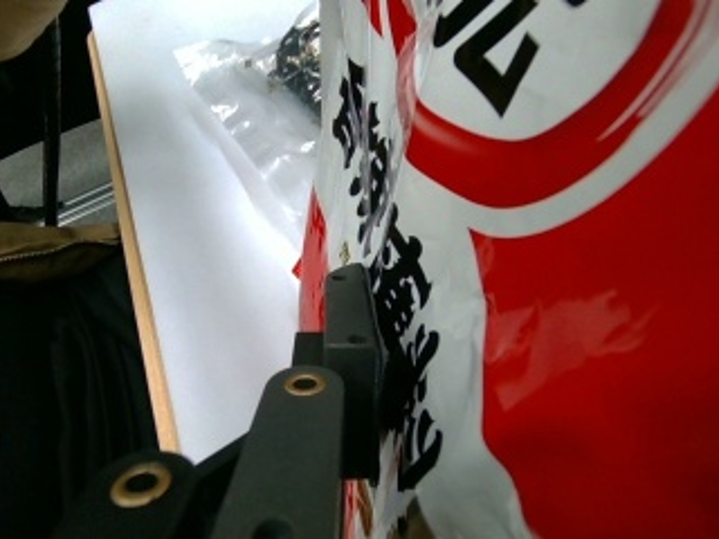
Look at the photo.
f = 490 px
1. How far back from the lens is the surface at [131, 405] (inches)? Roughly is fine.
11 in
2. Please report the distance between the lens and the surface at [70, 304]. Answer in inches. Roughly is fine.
13 in
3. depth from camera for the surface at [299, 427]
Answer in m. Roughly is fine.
0.07 m
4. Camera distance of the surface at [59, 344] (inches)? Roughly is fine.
12 in
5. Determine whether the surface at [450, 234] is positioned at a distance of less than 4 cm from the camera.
no
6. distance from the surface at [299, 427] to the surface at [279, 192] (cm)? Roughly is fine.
21 cm
